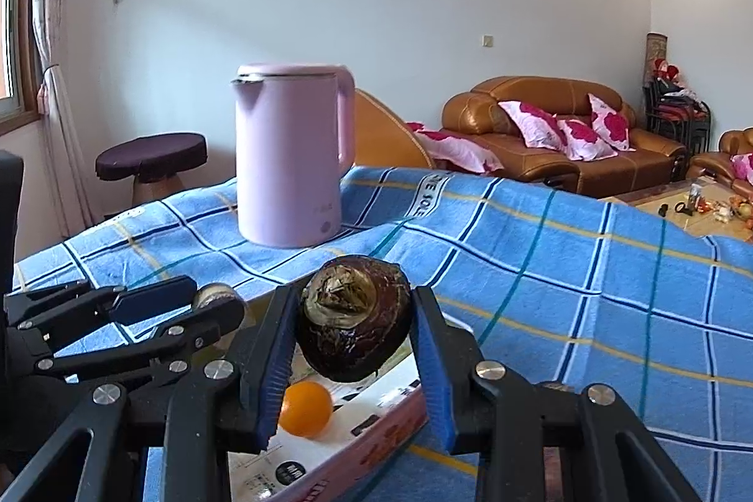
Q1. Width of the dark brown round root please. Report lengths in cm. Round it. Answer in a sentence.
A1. From the image, the width of the dark brown round root is estimated at 3 cm.

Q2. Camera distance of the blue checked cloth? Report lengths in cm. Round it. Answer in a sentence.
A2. The depth of the blue checked cloth is 33 cm.

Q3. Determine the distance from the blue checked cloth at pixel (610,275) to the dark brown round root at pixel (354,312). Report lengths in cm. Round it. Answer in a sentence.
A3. distance from the blue checked cloth at pixel (610,275) to the dark brown round root at pixel (354,312) is roughly 36 cm

